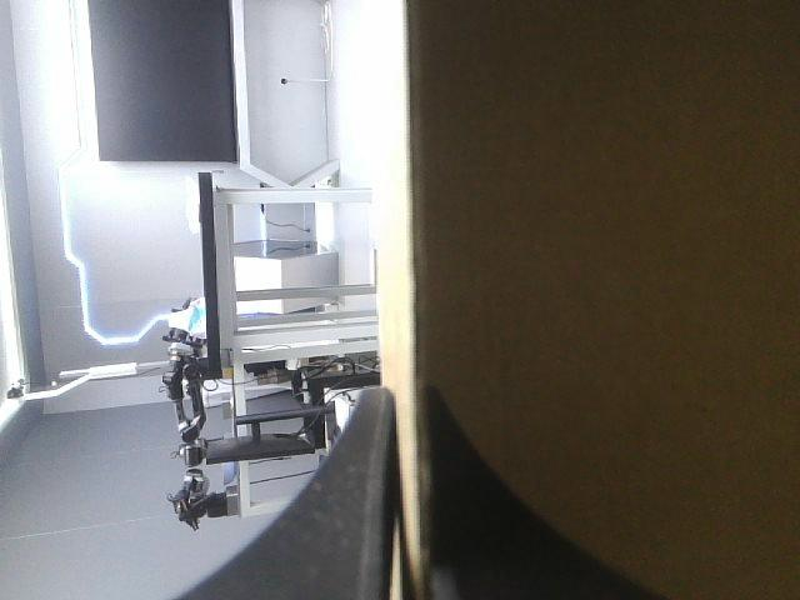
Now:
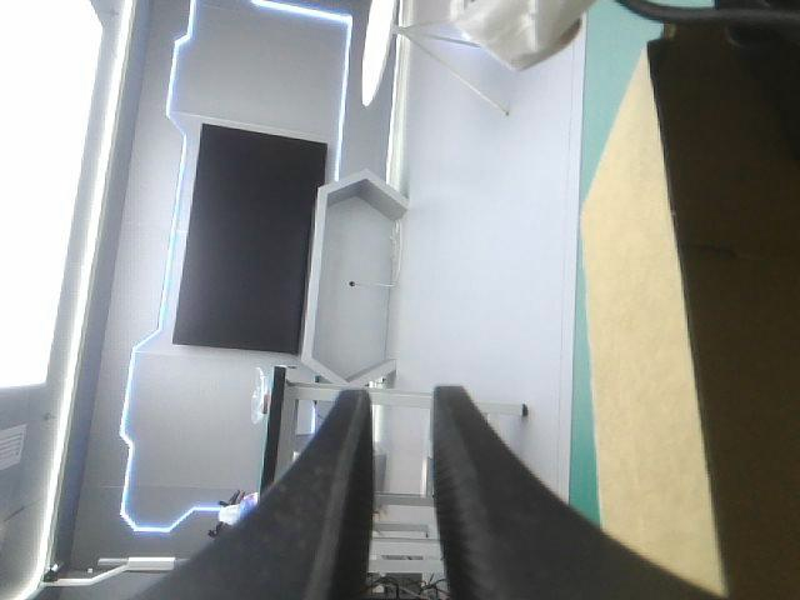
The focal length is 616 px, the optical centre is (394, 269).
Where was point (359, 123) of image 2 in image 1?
out of view
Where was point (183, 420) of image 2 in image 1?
[128, 238]
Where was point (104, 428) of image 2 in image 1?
[48, 251]
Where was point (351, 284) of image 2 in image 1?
[283, 81]
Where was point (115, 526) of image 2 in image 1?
[82, 342]
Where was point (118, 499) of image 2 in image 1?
[78, 317]
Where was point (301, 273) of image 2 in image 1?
[226, 72]
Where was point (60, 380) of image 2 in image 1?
out of view
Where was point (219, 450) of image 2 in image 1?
[171, 263]
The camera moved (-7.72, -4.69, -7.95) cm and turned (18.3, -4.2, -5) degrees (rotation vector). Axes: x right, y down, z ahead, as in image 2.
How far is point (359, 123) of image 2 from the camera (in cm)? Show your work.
Same point in image 1: out of view, so can't triangulate
Depth: about 532.7 cm
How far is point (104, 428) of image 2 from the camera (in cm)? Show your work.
Same point in image 1: (48, 251)
Lens distortion: small
Corrected for the turn = (48, 251) rotated by (-18.3, 4.2, 5) degrees = (89, 421)
Shift in x = 89 - 104 = -15 px
Pixels from centre = 89 - 394 = -305 px
Depth = (focal length * move right - pixels from centre * move ahead) / shift = (616 * (-7.72) - (-305) * (-7.95)) / (-15) = (-4755.52 - 2424.75) / (-15) = -7180.27 / (-15) = 478.7 cm
